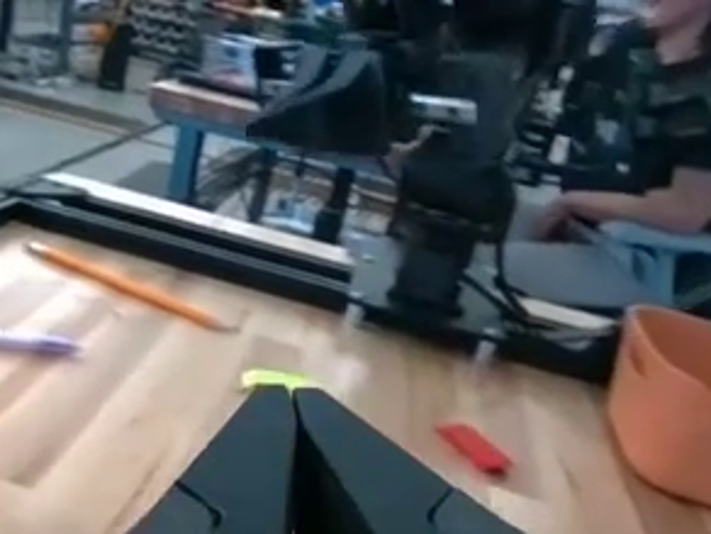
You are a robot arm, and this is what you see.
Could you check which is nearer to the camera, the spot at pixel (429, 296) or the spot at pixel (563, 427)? The spot at pixel (563, 427)
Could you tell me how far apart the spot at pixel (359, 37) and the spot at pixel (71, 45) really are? Approx. 5.070 meters
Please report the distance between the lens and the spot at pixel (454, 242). Approx. 0.643 meters
